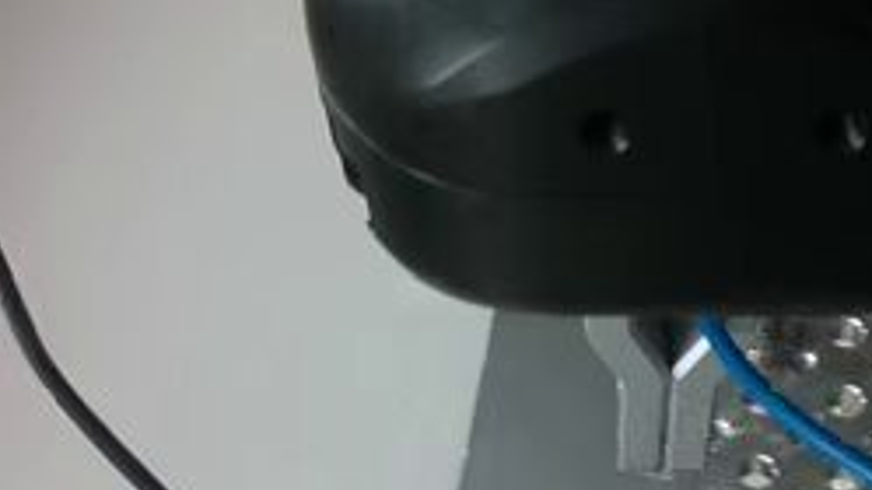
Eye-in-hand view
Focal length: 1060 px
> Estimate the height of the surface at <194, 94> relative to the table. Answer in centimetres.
0.0
